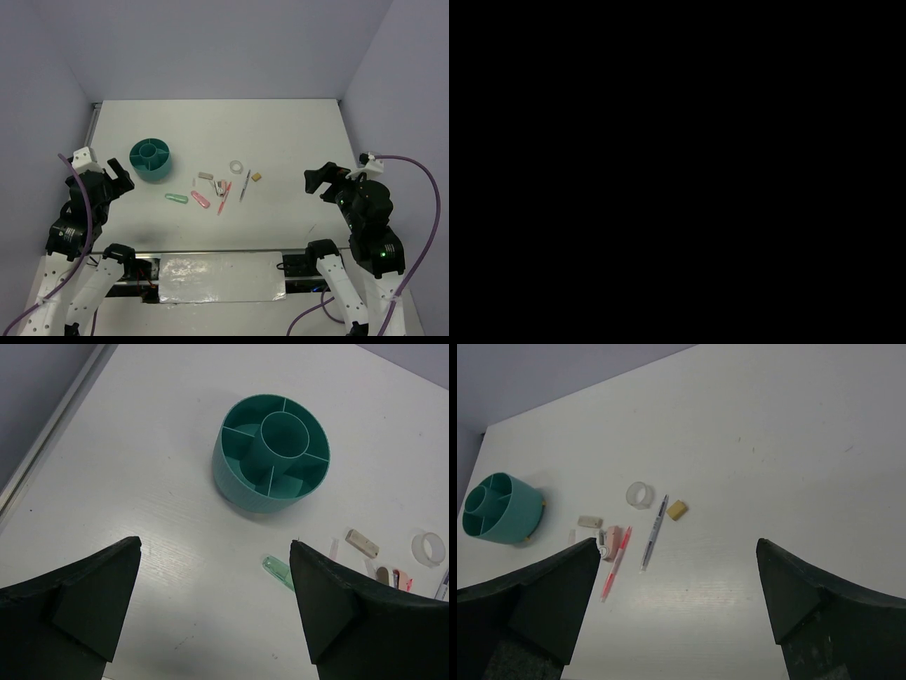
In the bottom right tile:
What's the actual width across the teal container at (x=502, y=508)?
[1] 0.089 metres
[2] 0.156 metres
2
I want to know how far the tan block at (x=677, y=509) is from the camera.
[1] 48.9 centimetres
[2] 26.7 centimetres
1
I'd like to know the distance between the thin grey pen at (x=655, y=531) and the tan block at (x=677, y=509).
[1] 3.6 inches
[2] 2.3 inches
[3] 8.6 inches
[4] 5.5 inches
2
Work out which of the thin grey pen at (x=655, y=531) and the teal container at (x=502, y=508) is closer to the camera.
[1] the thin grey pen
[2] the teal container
1
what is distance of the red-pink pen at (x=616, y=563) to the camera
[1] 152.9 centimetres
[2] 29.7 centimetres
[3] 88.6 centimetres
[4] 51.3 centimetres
4
